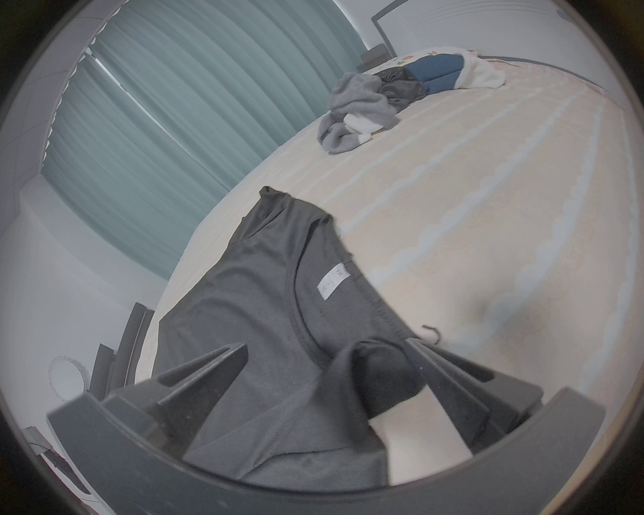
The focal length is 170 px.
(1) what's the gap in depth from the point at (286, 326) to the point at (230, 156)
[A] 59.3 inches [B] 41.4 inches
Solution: [B] 41.4 inches
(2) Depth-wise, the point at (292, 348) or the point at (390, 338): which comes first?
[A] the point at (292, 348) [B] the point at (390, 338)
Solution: [B] the point at (390, 338)
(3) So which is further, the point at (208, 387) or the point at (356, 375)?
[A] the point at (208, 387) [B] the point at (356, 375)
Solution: [B] the point at (356, 375)
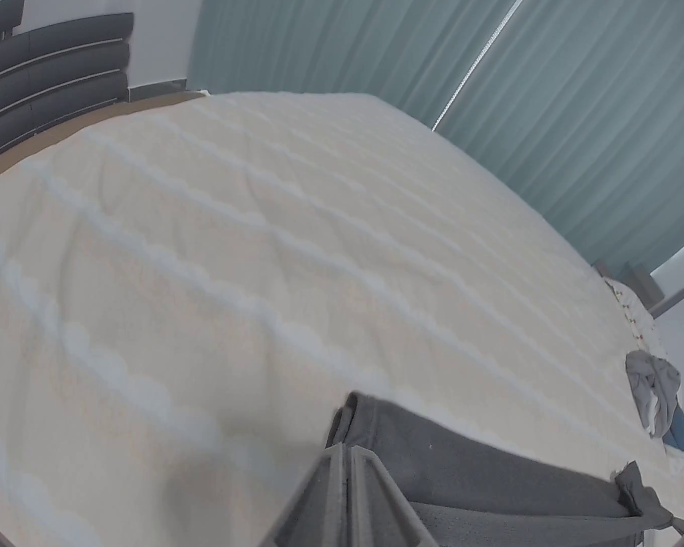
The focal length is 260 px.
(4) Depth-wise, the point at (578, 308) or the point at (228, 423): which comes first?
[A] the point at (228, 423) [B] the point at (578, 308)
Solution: [A] the point at (228, 423)
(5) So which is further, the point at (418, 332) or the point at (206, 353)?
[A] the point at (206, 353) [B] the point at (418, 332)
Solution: [B] the point at (418, 332)
